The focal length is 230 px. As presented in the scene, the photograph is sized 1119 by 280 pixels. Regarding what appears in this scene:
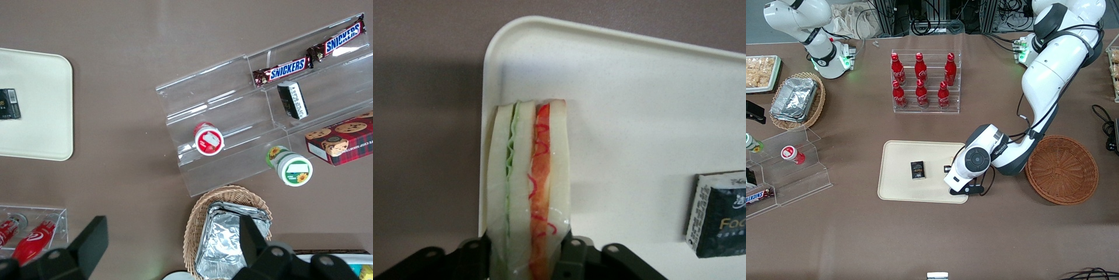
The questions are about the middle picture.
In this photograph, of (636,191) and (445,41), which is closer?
(445,41)

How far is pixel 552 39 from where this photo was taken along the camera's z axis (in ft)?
0.53

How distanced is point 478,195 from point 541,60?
12.3 centimetres

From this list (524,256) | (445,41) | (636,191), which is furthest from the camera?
(636,191)

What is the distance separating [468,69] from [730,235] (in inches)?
9.79

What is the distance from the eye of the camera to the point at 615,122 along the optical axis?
184 mm

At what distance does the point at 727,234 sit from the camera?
0.625 feet

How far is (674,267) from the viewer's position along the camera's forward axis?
9.43 inches

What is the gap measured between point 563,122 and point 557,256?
0.08m

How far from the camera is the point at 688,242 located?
0.22 m

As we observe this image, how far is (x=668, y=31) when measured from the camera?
0.17 meters

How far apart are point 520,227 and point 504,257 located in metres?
0.02

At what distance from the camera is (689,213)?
0.22m

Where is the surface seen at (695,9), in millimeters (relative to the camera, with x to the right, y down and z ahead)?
(98, -97, 164)

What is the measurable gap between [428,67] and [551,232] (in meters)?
0.14

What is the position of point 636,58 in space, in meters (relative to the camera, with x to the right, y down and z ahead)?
(0.057, -0.064, 0.170)

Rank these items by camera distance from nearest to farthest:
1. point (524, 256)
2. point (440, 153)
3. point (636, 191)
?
point (524, 256) → point (440, 153) → point (636, 191)

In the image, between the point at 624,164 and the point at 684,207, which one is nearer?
the point at 624,164

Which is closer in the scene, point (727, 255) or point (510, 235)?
point (510, 235)

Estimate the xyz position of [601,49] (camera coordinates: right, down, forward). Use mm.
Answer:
(30, -69, 166)

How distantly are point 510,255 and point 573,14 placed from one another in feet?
0.51

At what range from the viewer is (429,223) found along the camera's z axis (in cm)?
19.7

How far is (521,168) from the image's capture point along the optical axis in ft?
0.43
